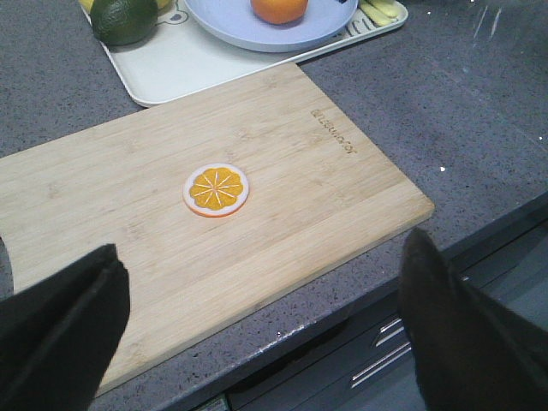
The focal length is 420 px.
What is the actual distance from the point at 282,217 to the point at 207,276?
7.8 cm

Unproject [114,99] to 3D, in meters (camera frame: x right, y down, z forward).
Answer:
(-0.175, -0.095, 0.462)

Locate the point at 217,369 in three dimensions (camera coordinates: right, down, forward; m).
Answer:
(-0.040, 0.126, 0.290)

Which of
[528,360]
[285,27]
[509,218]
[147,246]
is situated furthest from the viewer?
[285,27]

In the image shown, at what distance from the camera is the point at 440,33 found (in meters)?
0.544

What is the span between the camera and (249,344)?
30.0 centimetres

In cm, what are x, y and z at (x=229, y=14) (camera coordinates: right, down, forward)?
(-6.2, -23.3, 57.1)

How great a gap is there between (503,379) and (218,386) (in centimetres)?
26.6

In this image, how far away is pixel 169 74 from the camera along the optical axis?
19.22 inches

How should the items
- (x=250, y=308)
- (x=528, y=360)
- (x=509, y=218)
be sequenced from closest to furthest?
(x=528, y=360)
(x=250, y=308)
(x=509, y=218)

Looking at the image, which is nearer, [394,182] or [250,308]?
[250,308]

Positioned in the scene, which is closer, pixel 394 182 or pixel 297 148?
pixel 394 182

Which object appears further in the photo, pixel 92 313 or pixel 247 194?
pixel 247 194

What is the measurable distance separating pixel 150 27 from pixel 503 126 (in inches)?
16.35

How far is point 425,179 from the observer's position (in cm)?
39.4

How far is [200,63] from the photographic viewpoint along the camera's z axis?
0.500 metres

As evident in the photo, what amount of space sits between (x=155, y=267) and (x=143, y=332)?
1.92 inches

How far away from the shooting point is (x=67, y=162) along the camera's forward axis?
15.11 inches

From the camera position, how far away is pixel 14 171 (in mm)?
376

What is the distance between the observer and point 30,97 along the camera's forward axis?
0.464m

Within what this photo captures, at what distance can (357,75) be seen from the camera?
491 millimetres

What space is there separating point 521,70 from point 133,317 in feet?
1.611

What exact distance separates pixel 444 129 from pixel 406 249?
36.7 centimetres
